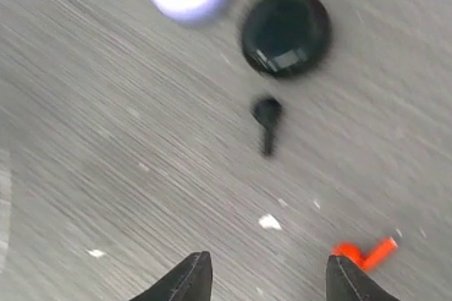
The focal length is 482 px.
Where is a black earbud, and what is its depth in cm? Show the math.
Position in the image: (268, 119)
Edge pixels: (267, 96), (267, 157)
Size in pixels = 157 − 96 = 61 px
Real size ≈ 3.2 cm
Depth = focal length × real size ÷ size in pixels = 482 × 3.2 ÷ 61 = 25.3 cm
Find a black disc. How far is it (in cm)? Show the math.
Position in the image: (285, 32)
Edge pixels: (241, 32), (331, 32)
Size in pixels = 331 − 241 = 90 px
Real size ≈ 4.7 cm
Depth = focal length × real size ÷ size in pixels = 482 × 4.7 ÷ 90 = 25.2 cm
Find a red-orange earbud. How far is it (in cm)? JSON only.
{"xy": [379, 251], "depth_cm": 23.9}
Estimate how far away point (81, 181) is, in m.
0.289
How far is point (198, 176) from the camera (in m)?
0.271
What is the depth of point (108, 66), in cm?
29.1
